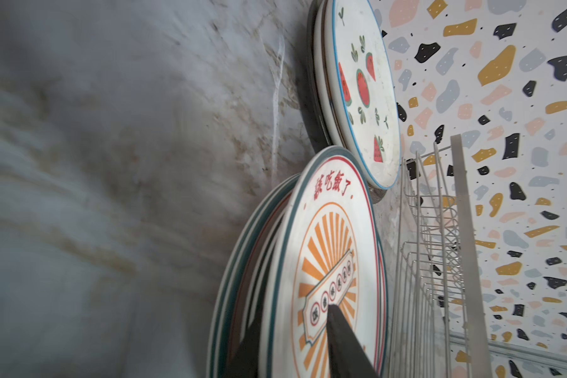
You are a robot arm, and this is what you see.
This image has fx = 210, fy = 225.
How far away from the fingertips is the plate located at <357, 70>, in cm? Round it. Leave out the unit.
25

